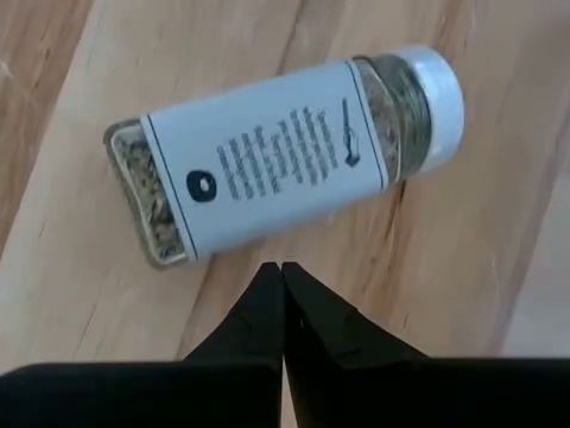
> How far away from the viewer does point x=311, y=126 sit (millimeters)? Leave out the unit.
112
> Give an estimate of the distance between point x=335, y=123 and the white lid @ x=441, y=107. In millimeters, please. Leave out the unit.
37
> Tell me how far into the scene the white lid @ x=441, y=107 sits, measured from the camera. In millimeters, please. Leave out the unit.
126
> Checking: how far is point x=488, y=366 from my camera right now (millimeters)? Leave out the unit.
37
